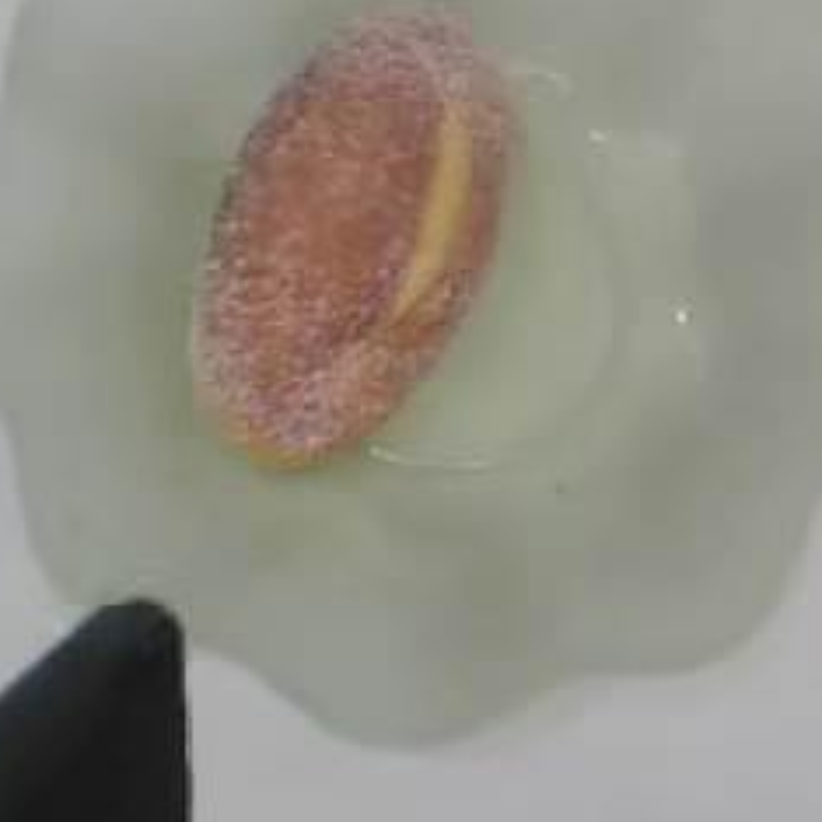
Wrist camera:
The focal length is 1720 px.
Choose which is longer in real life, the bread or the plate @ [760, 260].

plate

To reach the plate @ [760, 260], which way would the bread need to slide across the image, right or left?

right

